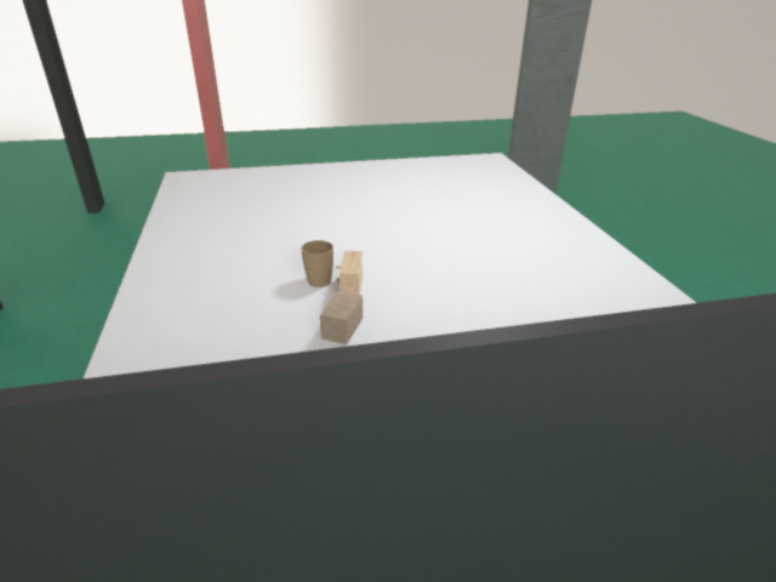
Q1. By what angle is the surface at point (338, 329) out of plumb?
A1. 0°

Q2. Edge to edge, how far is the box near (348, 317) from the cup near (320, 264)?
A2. 0.089 m

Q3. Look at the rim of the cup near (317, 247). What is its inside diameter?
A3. 0.054 m

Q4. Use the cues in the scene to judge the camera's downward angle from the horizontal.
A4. 32°

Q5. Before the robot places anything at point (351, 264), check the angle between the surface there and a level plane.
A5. 0°

